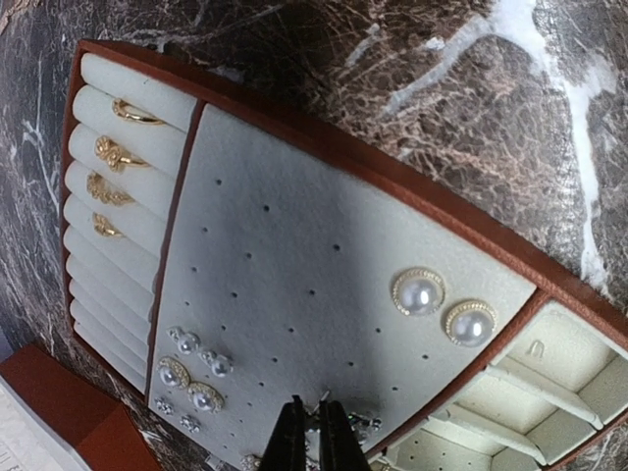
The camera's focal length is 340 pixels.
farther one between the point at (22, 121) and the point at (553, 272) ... the point at (22, 121)
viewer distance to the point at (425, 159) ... 3.2 inches
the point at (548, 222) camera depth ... 2.9 inches
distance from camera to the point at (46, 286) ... 7.8 inches
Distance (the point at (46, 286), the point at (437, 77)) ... 10.6 inches
